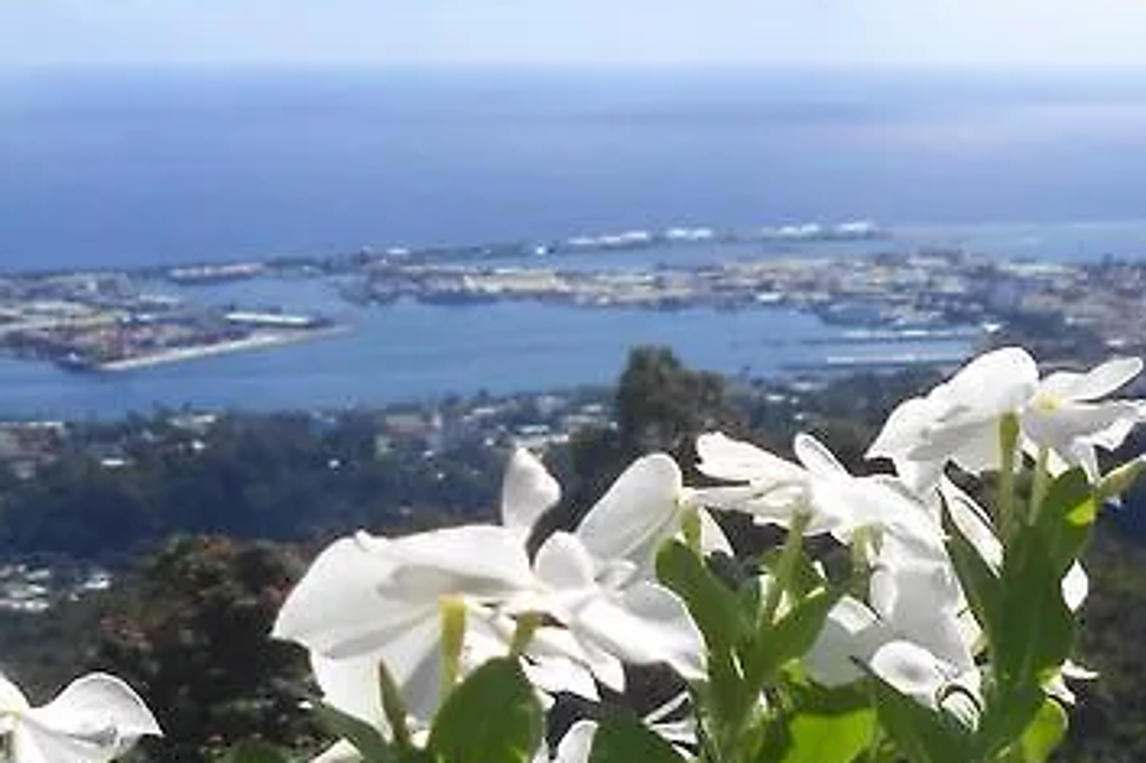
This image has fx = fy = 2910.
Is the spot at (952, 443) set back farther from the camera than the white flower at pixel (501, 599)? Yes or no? Yes
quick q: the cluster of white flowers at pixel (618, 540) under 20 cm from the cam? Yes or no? No
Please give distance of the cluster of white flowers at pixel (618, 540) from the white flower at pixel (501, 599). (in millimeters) Approximately 43 mm
